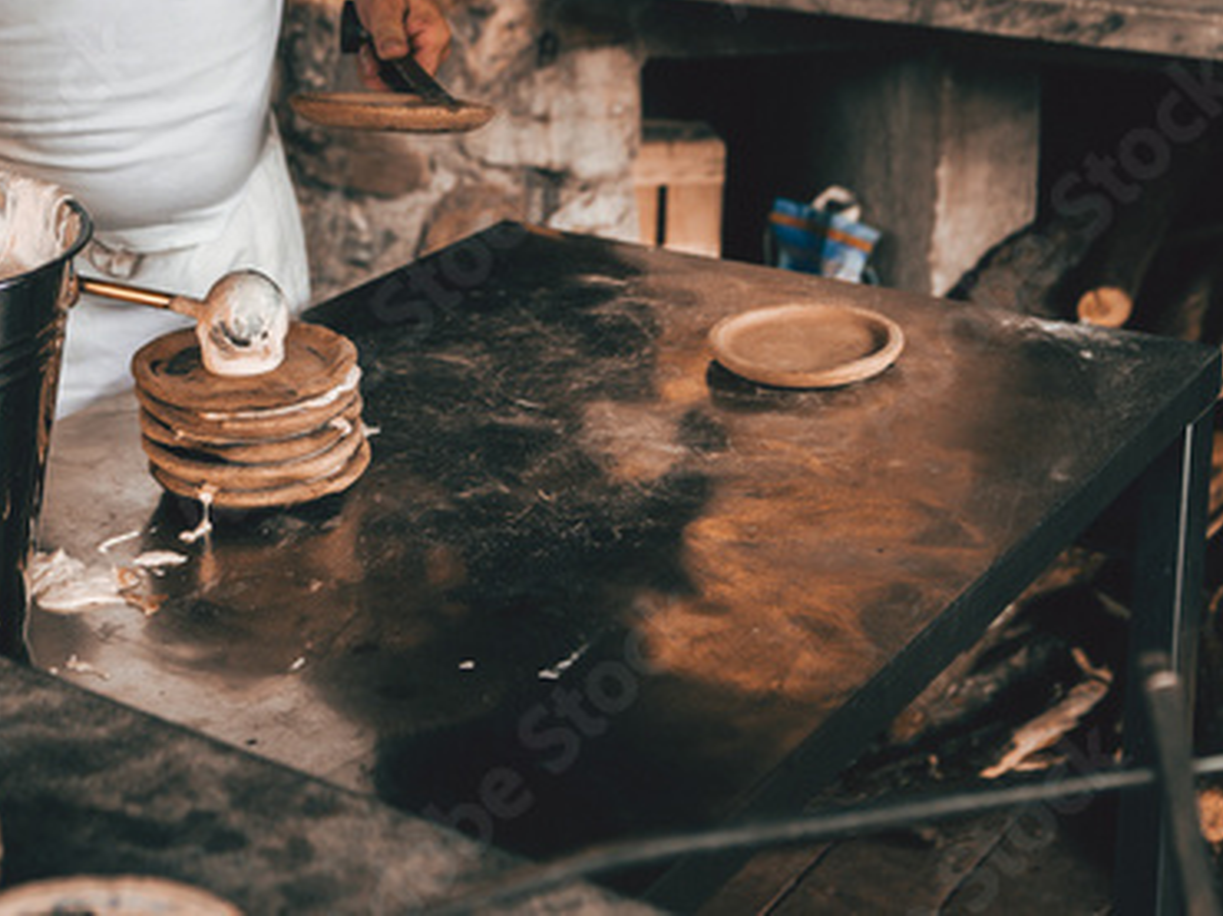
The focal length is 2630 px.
Operator: Measured from the camera, is the round clay disc at (246, 391) farther than the terracotta plate at (808, 345)? Write 1 for yes and 0 for no.
Robot: 0
Operator: distance from the terracotta plate at (808, 345) to the round clay disc at (246, 391)? Reply in plain English.
Robot: That's roughly 0.54 m.
Operator: Distance of point (1095, 471) from the lens? Reply in plain English.
Robot: Estimated at 1.92 m.
Operator: Estimate the real-world distance between point (335, 424) and point (656, 398). Reply in plain English.
Robot: About 0.32 m apart.
Operator: Distance from point (1095, 471) to point (361, 497)? Reply in plain English.
Robot: About 0.53 m, straight-line.
